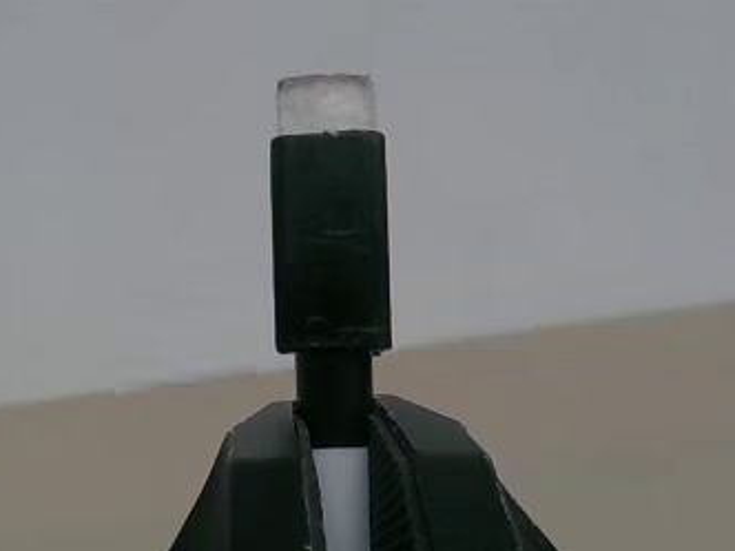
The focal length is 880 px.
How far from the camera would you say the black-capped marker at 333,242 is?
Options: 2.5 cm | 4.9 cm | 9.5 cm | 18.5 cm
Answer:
9.5 cm
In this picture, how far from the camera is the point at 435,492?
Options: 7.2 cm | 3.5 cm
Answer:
7.2 cm
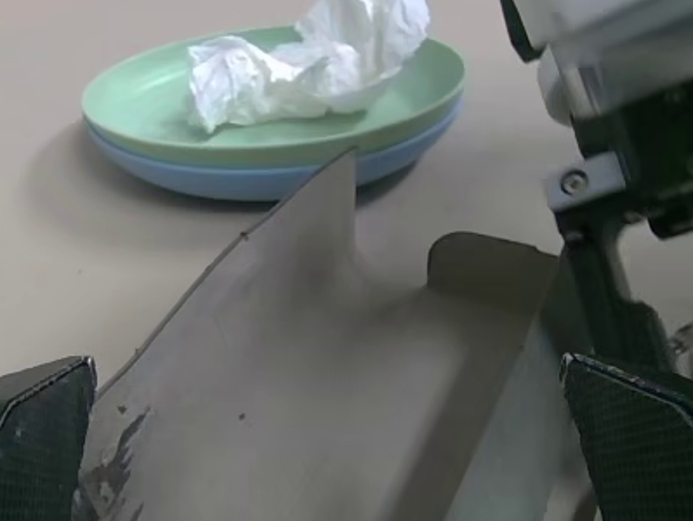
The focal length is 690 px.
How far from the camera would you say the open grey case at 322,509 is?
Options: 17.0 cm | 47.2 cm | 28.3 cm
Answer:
17.0 cm
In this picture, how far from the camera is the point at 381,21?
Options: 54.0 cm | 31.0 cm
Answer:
31.0 cm
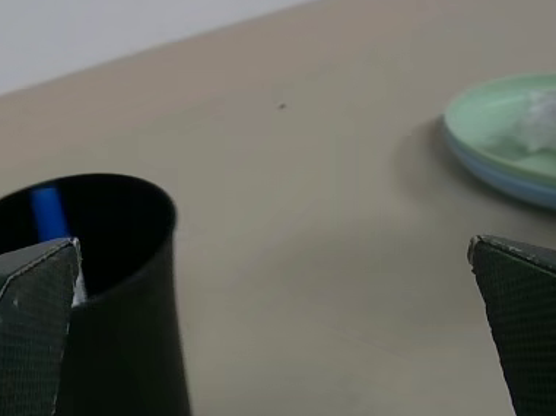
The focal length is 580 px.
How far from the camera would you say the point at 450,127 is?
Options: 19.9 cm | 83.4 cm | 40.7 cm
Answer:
40.7 cm
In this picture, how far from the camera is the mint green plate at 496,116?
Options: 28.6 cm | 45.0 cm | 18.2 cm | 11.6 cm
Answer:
45.0 cm
